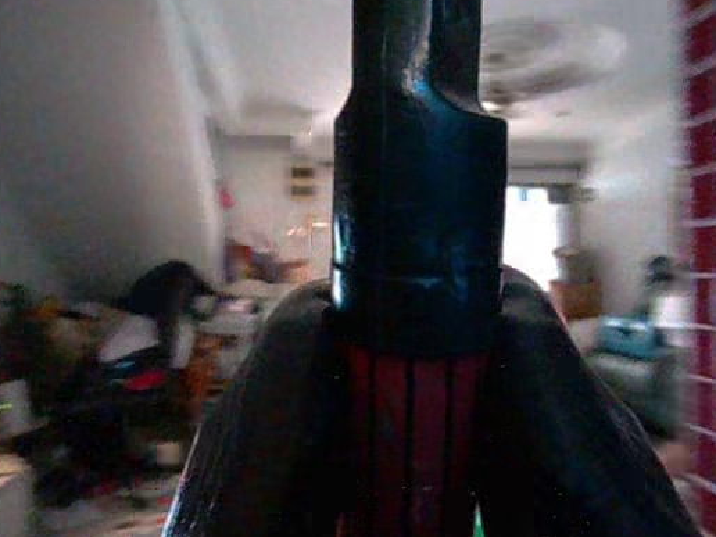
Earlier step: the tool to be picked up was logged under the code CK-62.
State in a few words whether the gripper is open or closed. Closed around an object
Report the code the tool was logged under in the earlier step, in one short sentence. The tool was logged under the code CK-62.
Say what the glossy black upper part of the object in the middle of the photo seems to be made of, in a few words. Shiny black plastic
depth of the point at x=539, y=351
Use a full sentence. The distance between the lens and the point at x=539, y=351 is 6.6 centimeters.
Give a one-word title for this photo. Gripped
